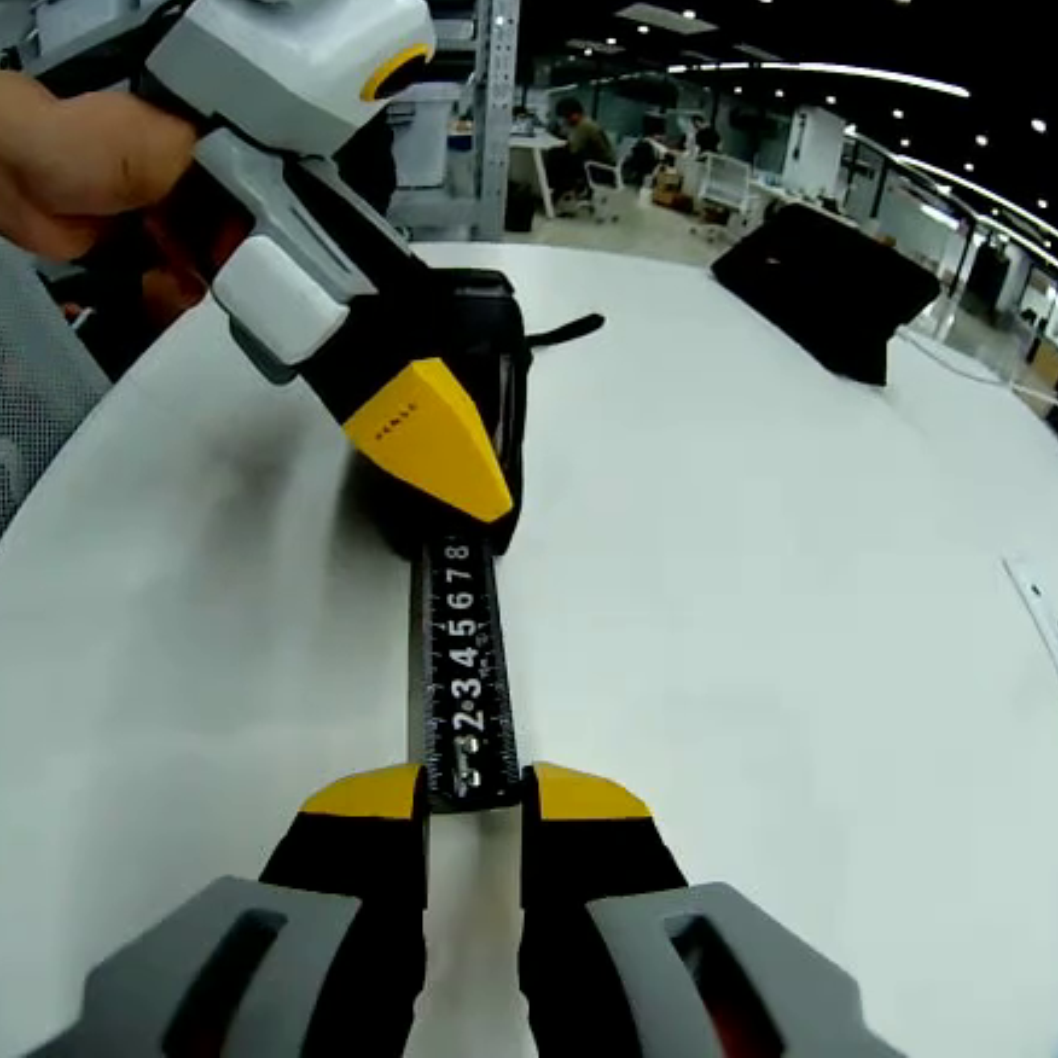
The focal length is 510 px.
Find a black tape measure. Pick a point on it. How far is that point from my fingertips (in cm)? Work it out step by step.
Where the fingertips would meet: pixel (492, 748), depth ≈ 12.5 cm
Black tape measure: pixel (462, 670), depth ≈ 12.9 cm
Ahead = object depth − fingertip depth = 12.9 − 12.5 = 0.4 cm
Right of the fingertips ≈ -0.8 cm
Down from the fingertips ≈ -2.1 cm
Total distance = √(ahead² + right² + down²) = √(0.4² + (-0.8)² + (-2.1)²) = 2.3 cm
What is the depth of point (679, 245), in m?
3.273
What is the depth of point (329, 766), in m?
0.128
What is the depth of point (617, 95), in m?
3.929
